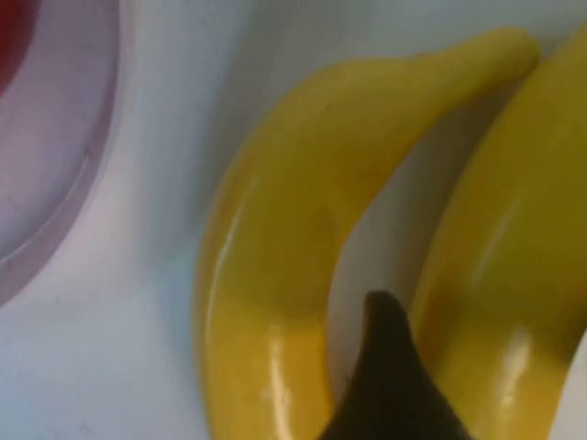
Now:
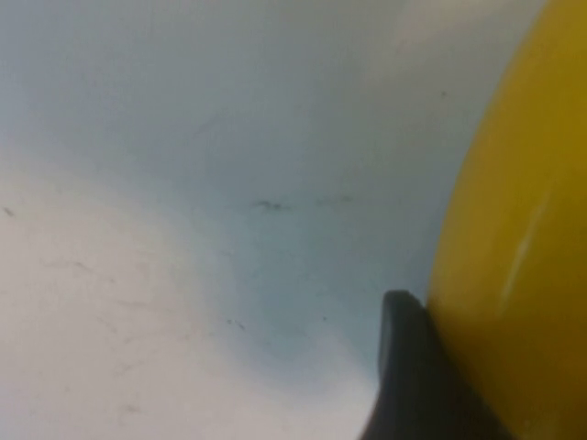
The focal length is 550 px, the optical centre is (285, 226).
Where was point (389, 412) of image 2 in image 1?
on the gripper
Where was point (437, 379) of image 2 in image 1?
on the gripper
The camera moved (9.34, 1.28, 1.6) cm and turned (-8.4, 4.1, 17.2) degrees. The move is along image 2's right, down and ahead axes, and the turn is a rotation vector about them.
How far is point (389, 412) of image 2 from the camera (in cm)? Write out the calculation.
Same point in image 1: it moves with the camera, so can't triangulate
Estimated depth ~ 7.2 cm
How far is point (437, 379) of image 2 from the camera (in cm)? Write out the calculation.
Same point in image 1: it moves with the camera, so can't triangulate
Estimated depth ~ 8.1 cm
